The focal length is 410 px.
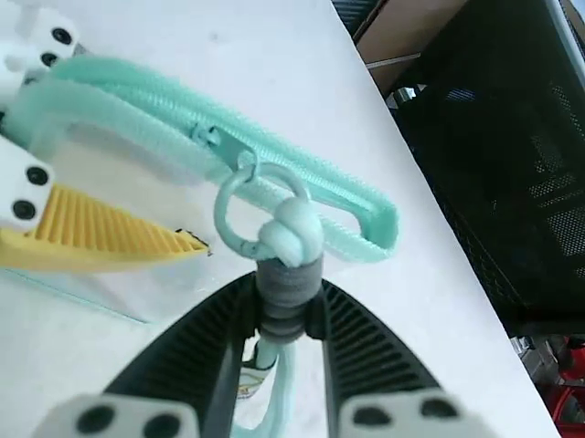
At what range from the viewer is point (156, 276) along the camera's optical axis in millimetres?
300

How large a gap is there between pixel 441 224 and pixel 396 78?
100.7cm

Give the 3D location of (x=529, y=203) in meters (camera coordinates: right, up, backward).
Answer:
(0.286, 0.019, -0.522)

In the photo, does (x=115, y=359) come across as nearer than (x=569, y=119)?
Yes

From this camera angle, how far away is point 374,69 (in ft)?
3.986

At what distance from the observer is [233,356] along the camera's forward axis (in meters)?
0.098

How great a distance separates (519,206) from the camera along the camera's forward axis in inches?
21.13

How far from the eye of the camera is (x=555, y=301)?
55.9cm

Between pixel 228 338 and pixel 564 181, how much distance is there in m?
0.488

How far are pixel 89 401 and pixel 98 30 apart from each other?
1.157 ft

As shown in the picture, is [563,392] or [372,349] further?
[563,392]

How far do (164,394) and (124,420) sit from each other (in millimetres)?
10

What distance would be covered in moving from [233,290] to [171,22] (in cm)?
34.6

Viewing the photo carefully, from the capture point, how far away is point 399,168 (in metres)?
0.483

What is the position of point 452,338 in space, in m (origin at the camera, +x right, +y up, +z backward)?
(0.158, -0.126, -0.437)

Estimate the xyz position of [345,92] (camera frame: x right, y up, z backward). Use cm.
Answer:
(5.0, 14.7, -47.9)

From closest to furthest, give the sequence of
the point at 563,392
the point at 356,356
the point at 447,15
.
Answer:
the point at 356,356 < the point at 447,15 < the point at 563,392

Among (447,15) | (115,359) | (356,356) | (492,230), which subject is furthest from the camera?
(447,15)

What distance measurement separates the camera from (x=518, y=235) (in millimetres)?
558

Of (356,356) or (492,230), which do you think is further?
(492,230)

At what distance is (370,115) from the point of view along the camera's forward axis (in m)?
0.488

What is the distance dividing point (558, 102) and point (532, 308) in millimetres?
313

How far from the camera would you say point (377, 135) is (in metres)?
0.482
